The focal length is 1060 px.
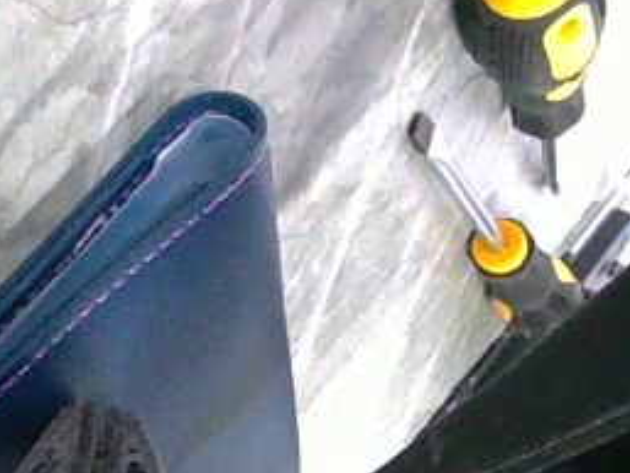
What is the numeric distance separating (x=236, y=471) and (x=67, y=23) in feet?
0.319

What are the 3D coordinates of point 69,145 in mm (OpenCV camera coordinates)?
(-34, -12, 143)

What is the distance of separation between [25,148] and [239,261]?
44 millimetres

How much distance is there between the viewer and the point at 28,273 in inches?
5.59

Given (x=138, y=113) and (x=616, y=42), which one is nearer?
(x=138, y=113)

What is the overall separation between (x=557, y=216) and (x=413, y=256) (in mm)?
177

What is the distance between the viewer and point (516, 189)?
0.385m

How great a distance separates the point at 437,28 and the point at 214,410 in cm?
11.4

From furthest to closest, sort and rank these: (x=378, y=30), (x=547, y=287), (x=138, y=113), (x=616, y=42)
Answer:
1. (x=616, y=42)
2. (x=547, y=287)
3. (x=378, y=30)
4. (x=138, y=113)

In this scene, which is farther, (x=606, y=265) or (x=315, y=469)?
(x=606, y=265)

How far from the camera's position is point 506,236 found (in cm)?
35.1

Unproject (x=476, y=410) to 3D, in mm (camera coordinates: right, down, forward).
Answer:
(21, 23, 144)

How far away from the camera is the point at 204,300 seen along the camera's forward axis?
0.163 m

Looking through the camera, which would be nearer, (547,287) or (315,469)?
(315,469)

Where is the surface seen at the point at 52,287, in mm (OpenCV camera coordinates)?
(-36, 7, 140)

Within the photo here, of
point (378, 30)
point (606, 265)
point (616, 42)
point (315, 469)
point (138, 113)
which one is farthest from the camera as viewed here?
point (606, 265)

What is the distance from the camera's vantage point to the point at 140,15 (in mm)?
147

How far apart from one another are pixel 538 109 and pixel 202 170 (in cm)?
15.9

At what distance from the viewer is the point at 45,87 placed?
13.4cm

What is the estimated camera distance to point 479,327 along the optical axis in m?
0.423

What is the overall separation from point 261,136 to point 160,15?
24mm

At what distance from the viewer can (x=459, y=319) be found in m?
0.391

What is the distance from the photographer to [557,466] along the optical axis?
138 millimetres
